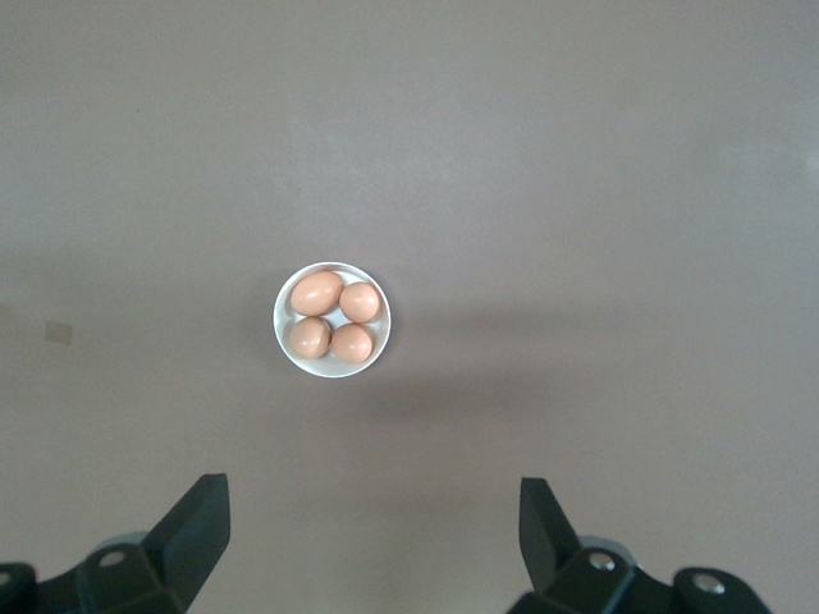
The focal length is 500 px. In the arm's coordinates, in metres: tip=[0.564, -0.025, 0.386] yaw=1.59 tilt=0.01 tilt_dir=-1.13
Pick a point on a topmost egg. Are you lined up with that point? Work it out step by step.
Topmost egg: at (314, 297)
Spot straight below the gripper: (403, 320)
Gap right in the image: about -0.088 m
Gap up in the image: about 0.032 m
Image right, in the arm's axes = (cos(yaw), sin(yaw)) = (cos(1.59), sin(1.59)) = (-0.019, 1.000)
Image up, in the arm's axes = (-sin(yaw), cos(yaw)) = (-1.000, -0.019)
Move = gap right * image right + gap up * image up = -0.088 * (-0.019, 1.000) + 0.032 * (-1.000, -0.019) = (-0.030, -0.089) m
New position = tip + move = (0.564, -0.025) + (-0.030, -0.089) = (0.534, -0.114) m
Length of the move = sqrt((-0.030)^2 + (-0.089)^2) = 0.094 m
Lined up (within 0.02 m)? 0.094 >= 0.02, so no
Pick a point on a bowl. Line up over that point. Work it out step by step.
Bowl: at (328, 365)
Spot straight below the gripper: (403, 320)
Gap right in the image: about -0.078 m
Gap up in the image: about -0.040 m
Image right, in the arm's axes = (cos(yaw), sin(yaw)) = (cos(1.59), sin(1.59)) = (-0.019, 1.000)
Image up, in the arm's axes = (-sin(yaw), cos(yaw)) = (-1.000, -0.019)
Move = gap right * image right + gap up * image up = -0.078 * (-0.019, 1.000) + (-0.040) * (-1.000, -0.019) = (0.041, -0.077) m
New position = tip + move = (0.564, -0.025) + (0.041, -0.077) = (0.605, -0.102) m
Length of the move = sqrt(0.041^2 + (-0.077)^2) = 0.087 m
Lined up to begin with (within 0.02 m)? 0.087 >= 0.02, so no
